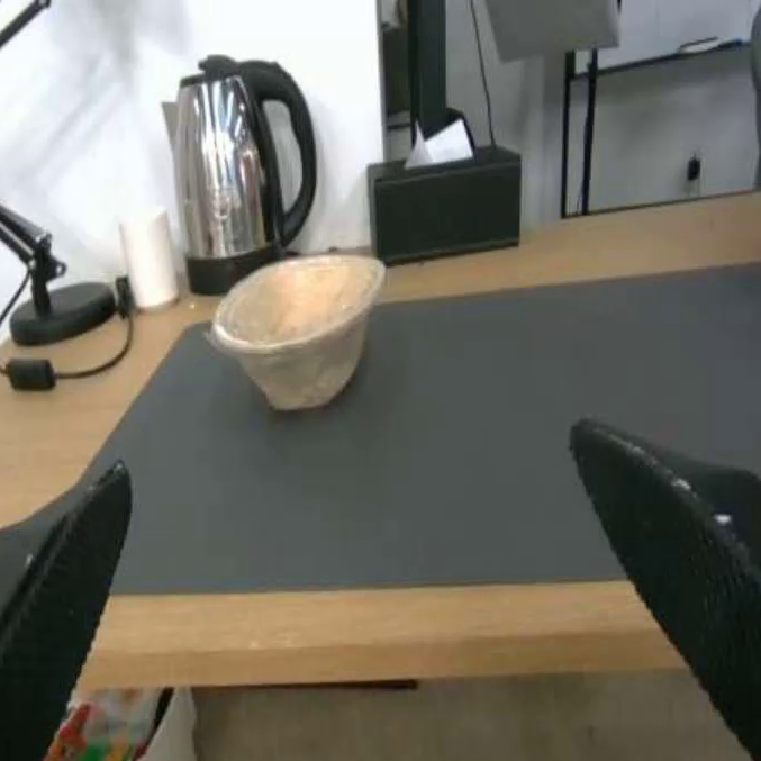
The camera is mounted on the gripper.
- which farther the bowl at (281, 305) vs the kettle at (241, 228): the kettle
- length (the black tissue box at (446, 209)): 8.1 inches
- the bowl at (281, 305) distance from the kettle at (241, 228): 9.3 inches
